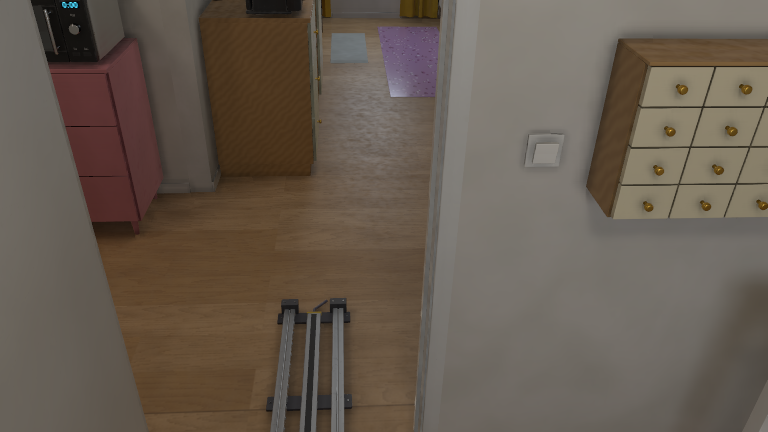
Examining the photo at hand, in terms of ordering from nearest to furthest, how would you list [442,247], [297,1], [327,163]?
[442,247] → [297,1] → [327,163]

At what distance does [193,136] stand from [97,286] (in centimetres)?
185.5

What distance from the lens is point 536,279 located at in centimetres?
164.1

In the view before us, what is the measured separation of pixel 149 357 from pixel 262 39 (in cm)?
168.8

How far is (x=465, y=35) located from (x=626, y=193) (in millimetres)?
482

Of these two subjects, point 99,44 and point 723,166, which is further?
point 99,44

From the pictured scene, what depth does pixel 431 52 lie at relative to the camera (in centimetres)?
568.0

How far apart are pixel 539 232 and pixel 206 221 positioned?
2.078 meters

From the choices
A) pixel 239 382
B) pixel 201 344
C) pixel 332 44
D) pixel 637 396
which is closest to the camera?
pixel 637 396

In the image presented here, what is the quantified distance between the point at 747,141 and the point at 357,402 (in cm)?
148.9

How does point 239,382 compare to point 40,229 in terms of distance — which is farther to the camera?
point 239,382

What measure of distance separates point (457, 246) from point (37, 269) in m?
0.939

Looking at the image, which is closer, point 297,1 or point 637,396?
point 637,396

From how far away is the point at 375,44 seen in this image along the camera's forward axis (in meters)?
5.876

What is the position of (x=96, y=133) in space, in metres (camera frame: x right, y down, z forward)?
(-1.265, -0.363, 2.713)

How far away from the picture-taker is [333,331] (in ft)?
8.001

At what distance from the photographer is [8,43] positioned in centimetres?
112.9

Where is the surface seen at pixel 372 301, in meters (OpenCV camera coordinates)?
(-0.050, 0.369, 2.661)

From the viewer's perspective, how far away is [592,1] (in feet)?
4.143

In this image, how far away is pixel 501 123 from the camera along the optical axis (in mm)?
1395

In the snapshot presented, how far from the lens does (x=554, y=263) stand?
1616 millimetres

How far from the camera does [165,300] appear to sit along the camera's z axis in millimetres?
2640

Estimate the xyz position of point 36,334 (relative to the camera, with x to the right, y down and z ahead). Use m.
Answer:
(-0.676, 0.230, 1.199)
